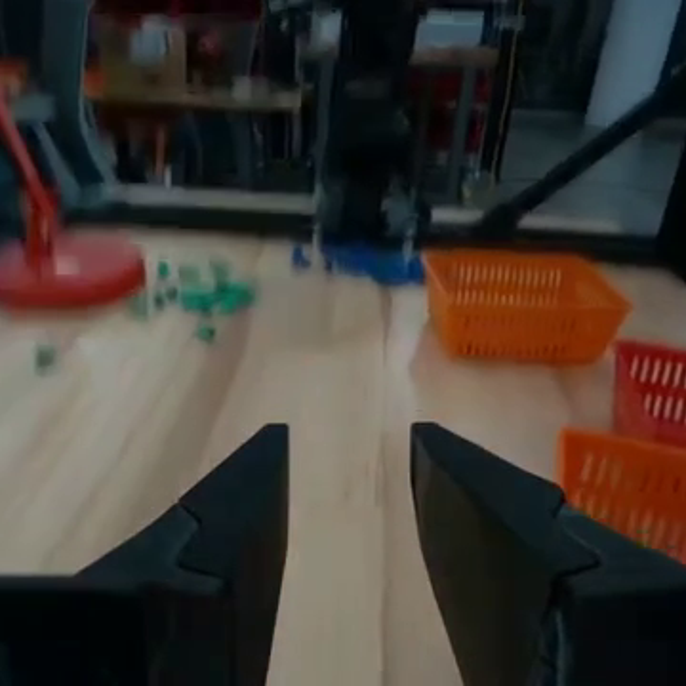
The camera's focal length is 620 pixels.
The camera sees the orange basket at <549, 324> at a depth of 0.486 metres.
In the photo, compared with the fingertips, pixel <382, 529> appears lower.
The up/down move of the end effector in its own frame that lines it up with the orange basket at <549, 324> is 0.093 metres down.
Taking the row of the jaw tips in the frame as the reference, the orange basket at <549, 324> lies above it.
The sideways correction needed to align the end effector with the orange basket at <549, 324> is 0.181 metres right.
